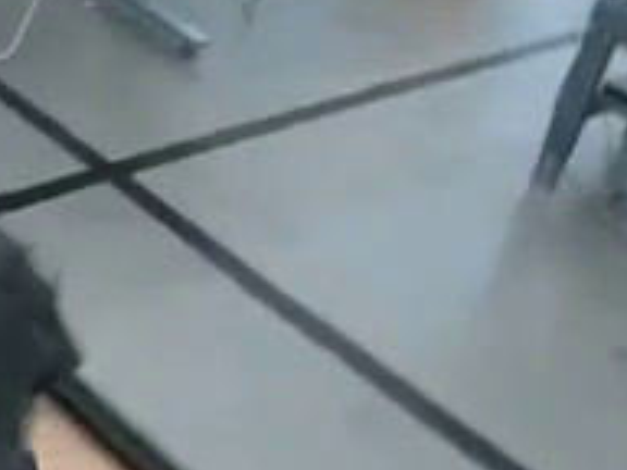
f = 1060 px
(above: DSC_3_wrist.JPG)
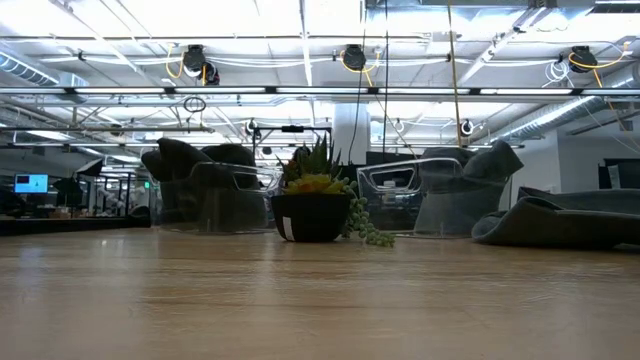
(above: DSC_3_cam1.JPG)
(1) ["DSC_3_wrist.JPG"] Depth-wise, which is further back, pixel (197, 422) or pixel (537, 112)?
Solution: pixel (537, 112)
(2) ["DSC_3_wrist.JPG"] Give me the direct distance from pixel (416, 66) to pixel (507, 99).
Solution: about 1ft
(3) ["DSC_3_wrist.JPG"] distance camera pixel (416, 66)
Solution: about 12ft
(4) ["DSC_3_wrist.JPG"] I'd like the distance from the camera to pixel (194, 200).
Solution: about 9ft
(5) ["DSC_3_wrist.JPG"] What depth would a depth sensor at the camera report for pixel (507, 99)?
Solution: about 11ft
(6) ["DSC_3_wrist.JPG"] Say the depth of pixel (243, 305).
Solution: about 8ft
